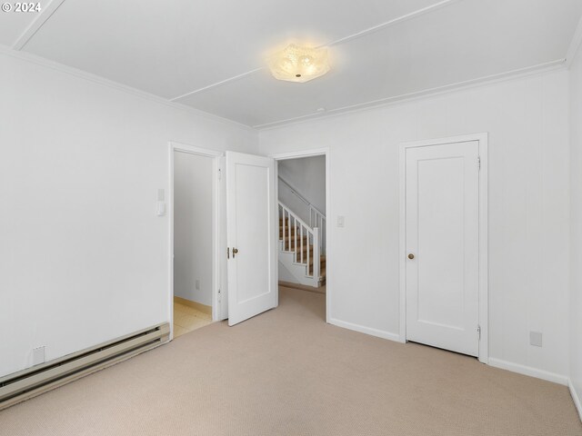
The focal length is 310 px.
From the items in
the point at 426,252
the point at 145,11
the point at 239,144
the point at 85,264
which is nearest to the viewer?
the point at 145,11

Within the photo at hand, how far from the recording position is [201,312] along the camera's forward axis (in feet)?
13.3

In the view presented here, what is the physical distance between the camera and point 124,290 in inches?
110

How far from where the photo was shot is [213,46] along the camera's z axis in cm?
205

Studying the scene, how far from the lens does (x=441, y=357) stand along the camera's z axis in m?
2.83

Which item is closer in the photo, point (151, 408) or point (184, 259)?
point (151, 408)

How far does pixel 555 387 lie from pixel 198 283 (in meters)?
3.72

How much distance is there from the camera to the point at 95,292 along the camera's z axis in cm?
259

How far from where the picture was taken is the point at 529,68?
7.84ft

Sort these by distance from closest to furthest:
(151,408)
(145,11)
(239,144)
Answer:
(145,11) < (151,408) < (239,144)

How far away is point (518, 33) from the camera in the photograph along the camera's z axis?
1.91 meters

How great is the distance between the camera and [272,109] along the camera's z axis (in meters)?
3.37

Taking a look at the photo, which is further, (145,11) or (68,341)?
(68,341)

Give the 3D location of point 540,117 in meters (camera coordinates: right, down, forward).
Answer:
(1.99, -0.80, 2.46)

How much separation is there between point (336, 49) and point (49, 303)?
110 inches

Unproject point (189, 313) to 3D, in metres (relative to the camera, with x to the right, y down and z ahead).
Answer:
(-1.32, 1.24, 4.00)

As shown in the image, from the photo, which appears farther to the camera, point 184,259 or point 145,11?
point 184,259

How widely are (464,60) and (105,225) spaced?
10.3 feet

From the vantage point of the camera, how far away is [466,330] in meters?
2.82

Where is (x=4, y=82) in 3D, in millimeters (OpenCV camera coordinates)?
(-1952, -925, 2098)

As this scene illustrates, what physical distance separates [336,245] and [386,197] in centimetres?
82

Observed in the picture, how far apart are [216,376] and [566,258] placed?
9.51 feet

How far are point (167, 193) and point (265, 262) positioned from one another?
5.05ft
